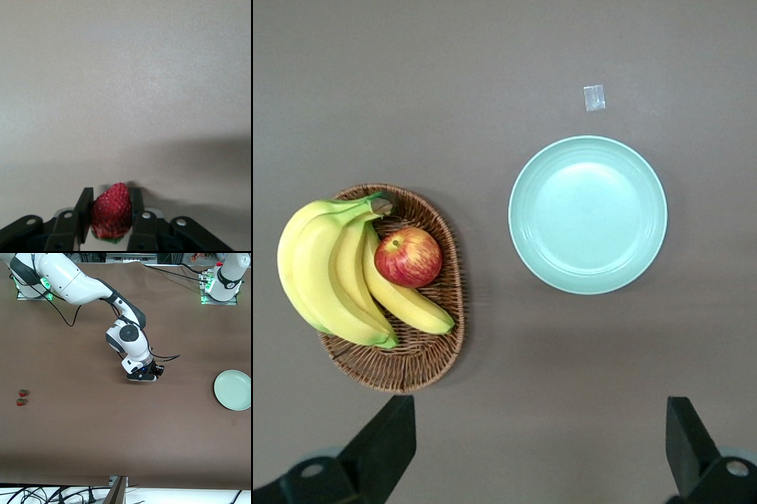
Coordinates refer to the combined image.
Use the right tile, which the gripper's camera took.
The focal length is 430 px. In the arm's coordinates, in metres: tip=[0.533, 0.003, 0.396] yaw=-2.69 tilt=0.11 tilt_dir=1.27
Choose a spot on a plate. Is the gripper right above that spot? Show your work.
Plate: pixel (588, 216)
Where the gripper would land: (583, 241)
Error right in the picture: about 0.005 m
Error up in the picture: about 0.032 m
Picture right, in the arm's axes = (cos(yaw), sin(yaw)) = (cos(-2.69), sin(-2.69)) = (-0.900, -0.436)
Picture up, in the arm's axes = (-sin(yaw), cos(yaw)) = (0.436, -0.900)
Move = error right * picture right + error up * picture up = 0.005 * (-0.900, -0.436) + 0.032 * (0.436, -0.900) = (0.009, -0.031) m
Target = tip + move = (0.533, 0.003) + (0.009, -0.031) = (0.542, -0.028) m
Distance to move = sqrt(0.009^2 + (-0.031)^2) = 0.032 m
Lined up (within 0.02 m)? 0.032 >= 0.02, so no
